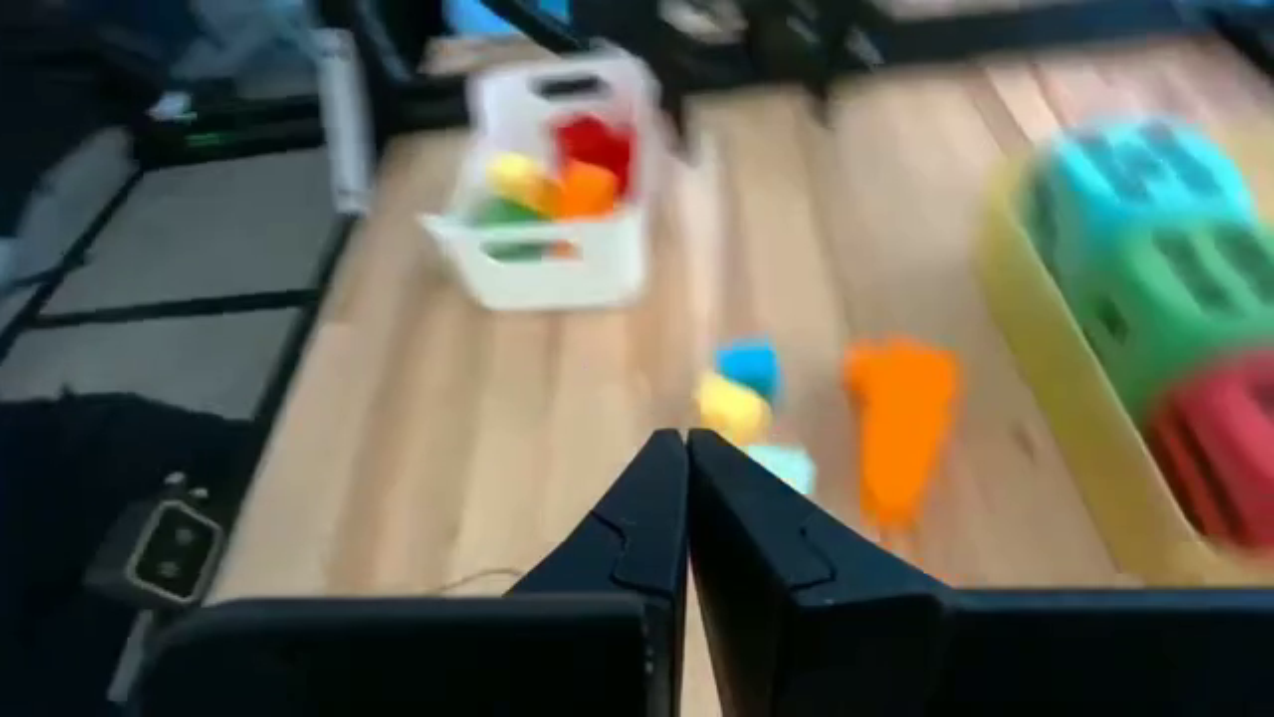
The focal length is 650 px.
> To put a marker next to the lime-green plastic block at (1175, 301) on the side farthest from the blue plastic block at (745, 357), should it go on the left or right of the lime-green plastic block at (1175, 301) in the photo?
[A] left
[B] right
[B]
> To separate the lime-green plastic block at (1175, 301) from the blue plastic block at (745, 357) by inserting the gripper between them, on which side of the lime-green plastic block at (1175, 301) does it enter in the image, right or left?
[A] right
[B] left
[B]
